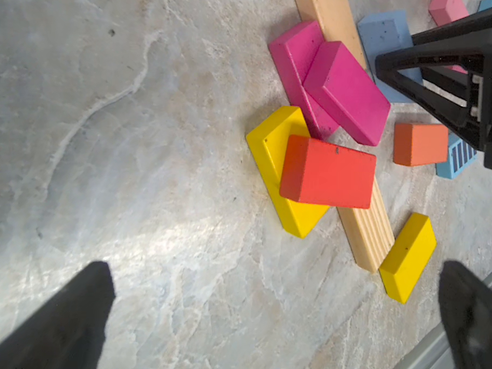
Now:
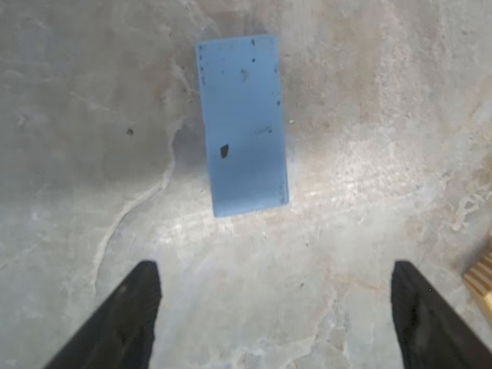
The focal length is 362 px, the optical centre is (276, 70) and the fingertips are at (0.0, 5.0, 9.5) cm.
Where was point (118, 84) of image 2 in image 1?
out of view
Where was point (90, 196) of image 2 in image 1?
[60, 88]
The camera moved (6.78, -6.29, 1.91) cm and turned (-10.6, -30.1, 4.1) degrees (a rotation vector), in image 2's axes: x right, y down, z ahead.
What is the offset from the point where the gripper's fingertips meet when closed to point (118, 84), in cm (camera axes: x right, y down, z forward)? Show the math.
Match in image 1: out of view, so can't triangulate
Estimated depth ≈ 13.3 cm
Right of the camera = (x − centre x) × depth / focal length = (118 − 276) × 13.3 / 362 = -5.8 cm
Down from the camera = (y − centre y) × depth / focal length = (84 − 70) × 13.3 / 362 = 0.5 cm
Offset = (right, down, depth) − fingertips = (-5.8, 0.5, 13.3) − (0.0, 5.0, 9.5) = (-5.8, -4.5, 3.8) cm
Would the fingertips close on that exact spot? no
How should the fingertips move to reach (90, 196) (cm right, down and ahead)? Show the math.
Match in image 1: (60, 88)
Lens distortion: small
Without the rotation = (60, 88) rotated by (10.6, 30.1, -4.1) degrees = (271, 29)
Parallax in x = 271 − 90 = 181 px
Pixels from centre = 271 − 276 = -5 px
Depth = (focal length × move right − pixels from centre × move ahead) / parallax = (362 × 6.78 − (-5) × 1.91) / 181 = (2454.36 − (-9.55)) / 181 = 2463.91 / 181 = 13.6 cm
Right of the camera ≈ -7.0 cm
Down from the camera ≈ 4.4 cm
Offset = (right, down, depth) − fingertips = (-7.0, 4.4, 13.6) − (0.0, 5.0, 9.5) = (-7.0, -0.6, 4.1) cm
Would the fingertips close on that exact spot? no
